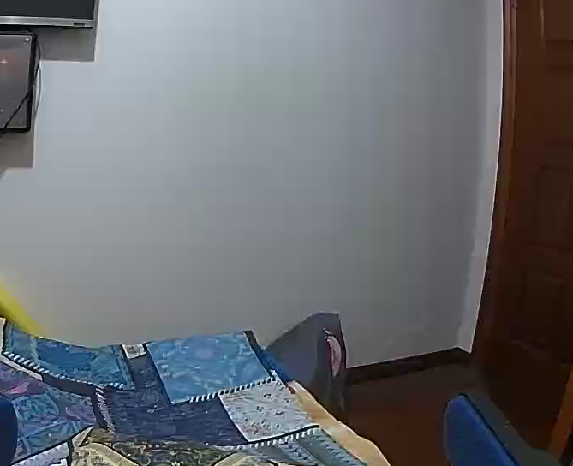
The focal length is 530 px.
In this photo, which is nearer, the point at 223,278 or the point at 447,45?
the point at 223,278

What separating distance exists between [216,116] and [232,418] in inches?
42.56

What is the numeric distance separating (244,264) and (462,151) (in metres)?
1.12

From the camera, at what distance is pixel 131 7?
1465 millimetres

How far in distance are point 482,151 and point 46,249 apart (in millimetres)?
1857

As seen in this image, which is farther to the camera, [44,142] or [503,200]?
[503,200]

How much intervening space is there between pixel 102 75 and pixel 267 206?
70.1 cm

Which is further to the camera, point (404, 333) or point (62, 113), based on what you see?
point (404, 333)

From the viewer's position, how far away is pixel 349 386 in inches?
83.89

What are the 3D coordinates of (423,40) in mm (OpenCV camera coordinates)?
(574, -785, 2017)

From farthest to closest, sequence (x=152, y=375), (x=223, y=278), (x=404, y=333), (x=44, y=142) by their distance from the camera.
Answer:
(x=404, y=333)
(x=223, y=278)
(x=44, y=142)
(x=152, y=375)

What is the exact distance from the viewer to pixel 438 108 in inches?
82.97

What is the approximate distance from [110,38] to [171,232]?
2.101 feet

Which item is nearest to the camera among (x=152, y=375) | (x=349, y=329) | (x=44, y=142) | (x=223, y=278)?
(x=152, y=375)

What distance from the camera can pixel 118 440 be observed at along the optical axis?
0.54 metres

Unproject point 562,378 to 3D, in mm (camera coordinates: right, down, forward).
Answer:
(1123, 567, 1859)

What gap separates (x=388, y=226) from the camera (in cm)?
207.6

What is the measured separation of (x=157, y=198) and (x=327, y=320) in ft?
2.25

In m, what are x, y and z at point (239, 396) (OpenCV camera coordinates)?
(-0.078, 0.282, 0.880)

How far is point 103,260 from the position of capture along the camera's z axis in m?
1.56

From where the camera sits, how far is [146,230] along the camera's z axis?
1612 millimetres

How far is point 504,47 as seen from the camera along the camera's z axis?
2.14 meters

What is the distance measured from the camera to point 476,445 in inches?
4.07
